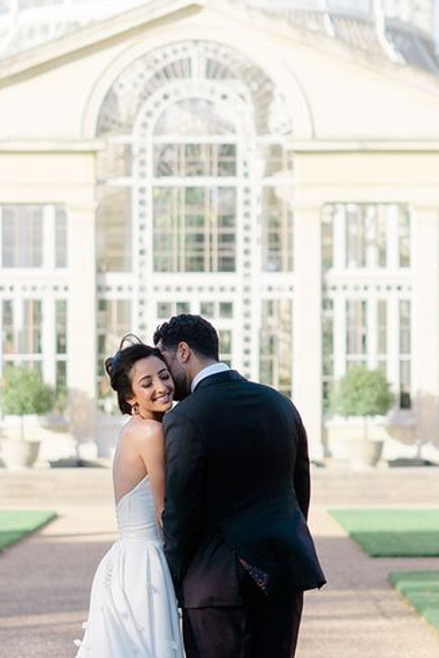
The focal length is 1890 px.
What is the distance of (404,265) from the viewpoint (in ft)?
110

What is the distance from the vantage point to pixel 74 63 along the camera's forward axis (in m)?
32.4

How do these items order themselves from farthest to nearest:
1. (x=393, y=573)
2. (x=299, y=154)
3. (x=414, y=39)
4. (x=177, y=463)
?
(x=414, y=39) > (x=299, y=154) > (x=393, y=573) > (x=177, y=463)

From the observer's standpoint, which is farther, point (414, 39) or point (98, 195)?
point (414, 39)

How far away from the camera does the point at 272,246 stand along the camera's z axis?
33.5 m

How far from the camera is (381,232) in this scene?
33.6m

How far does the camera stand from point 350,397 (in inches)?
1236

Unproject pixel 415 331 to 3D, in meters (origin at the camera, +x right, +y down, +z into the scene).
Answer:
(3.38, 0.05, 32.61)

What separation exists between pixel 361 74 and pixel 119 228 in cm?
504

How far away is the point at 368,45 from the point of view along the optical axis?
3639cm

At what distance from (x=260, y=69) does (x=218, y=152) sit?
164 cm

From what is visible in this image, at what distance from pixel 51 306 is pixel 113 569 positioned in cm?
2671

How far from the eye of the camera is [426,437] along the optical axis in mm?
32179

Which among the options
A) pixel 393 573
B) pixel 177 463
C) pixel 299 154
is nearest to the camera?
pixel 177 463

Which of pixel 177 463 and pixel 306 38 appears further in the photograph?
pixel 306 38

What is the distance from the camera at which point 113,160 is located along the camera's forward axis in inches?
1303

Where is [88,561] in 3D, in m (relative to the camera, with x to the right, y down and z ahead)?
(-1.25, 2.21, 17.92)

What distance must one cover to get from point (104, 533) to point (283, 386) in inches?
466

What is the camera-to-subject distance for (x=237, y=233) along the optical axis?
33124 mm

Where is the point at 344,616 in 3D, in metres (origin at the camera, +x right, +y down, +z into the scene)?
(0.89, 2.07, 13.58)

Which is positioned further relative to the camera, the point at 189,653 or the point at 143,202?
the point at 143,202

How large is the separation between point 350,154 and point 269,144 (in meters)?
1.62

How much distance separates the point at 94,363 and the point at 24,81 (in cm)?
499
